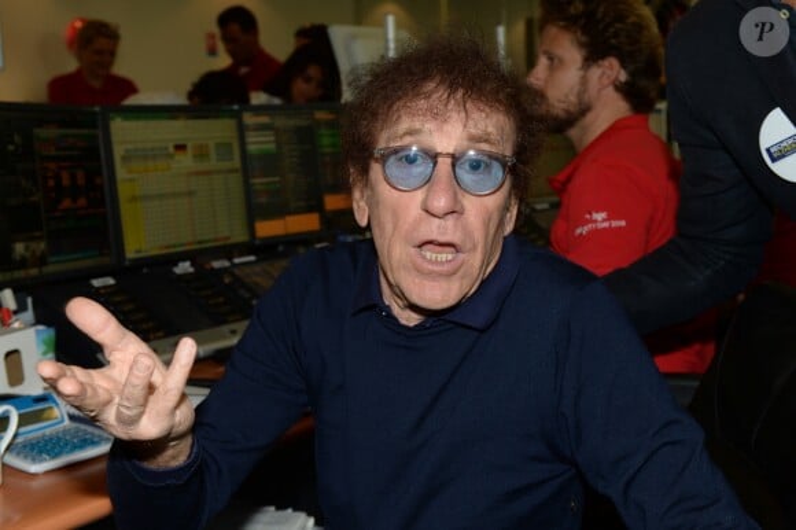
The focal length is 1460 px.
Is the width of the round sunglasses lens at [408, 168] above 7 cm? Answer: nope
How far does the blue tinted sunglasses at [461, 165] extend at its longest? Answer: roughly 15 cm
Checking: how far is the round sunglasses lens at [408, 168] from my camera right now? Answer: roughly 161 cm
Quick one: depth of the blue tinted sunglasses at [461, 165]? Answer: roughly 160 cm
